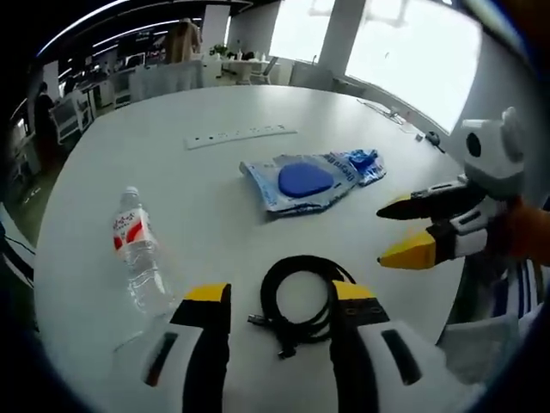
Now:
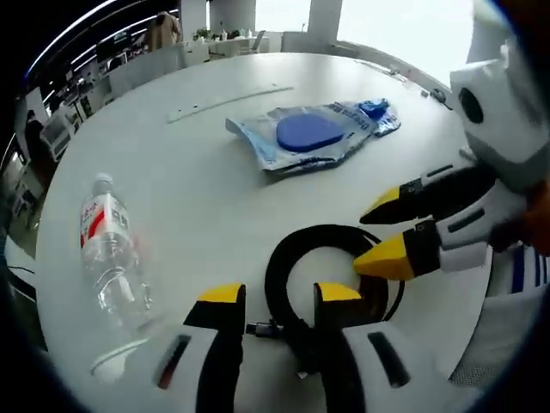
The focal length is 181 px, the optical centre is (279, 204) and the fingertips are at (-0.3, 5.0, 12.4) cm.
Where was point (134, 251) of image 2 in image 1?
[160, 256]
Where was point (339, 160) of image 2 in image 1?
[324, 207]
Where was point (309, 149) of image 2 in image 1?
[303, 195]
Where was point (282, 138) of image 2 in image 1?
[282, 185]
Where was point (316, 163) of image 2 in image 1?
[306, 208]
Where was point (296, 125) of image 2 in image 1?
[295, 173]
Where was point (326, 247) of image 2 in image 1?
[308, 272]
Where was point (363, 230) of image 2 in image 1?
[336, 263]
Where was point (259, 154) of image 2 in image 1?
[264, 197]
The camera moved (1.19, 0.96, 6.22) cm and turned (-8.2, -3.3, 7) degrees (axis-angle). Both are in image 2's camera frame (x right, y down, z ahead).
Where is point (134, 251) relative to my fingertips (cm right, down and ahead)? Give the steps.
Match in image 1: (160, 256)
Lens distortion: too large to triangulate
Depth ~ 13.4 cm
Right of the camera ~ -14.7 cm
Down from the camera ~ 4.8 cm
From the fingertips = (right, down, depth) - fingertips = (-14.7, 4.8, 13.4) - (-0.3, 5.0, 12.4) = (-14.4, -0.2, 1.0) cm
Between the fingers? no
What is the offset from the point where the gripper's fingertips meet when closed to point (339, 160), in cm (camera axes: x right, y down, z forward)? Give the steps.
Match in image 1: (324, 207)
Lens distortion: too large to triangulate
Depth ~ 21.4 cm
Right of the camera ~ 7.4 cm
Down from the camera ~ -5.5 cm
From the fingertips = (right, down, depth) - fingertips = (7.4, -5.5, 21.4) - (-0.3, 5.0, 12.4) = (7.7, -10.5, 9.0) cm
Between the fingers? no
